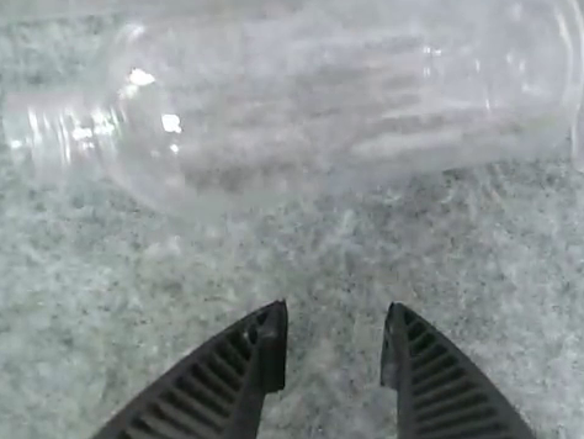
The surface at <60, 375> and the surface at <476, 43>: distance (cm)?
about 13.0 cm

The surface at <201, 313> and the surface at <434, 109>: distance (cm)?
about 7.8 cm

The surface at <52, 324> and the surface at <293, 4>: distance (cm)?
about 9.6 cm

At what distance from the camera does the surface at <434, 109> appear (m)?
about 0.143 m

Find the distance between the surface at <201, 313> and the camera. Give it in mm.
about 132 mm

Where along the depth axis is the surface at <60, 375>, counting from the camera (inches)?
about 5.1 in

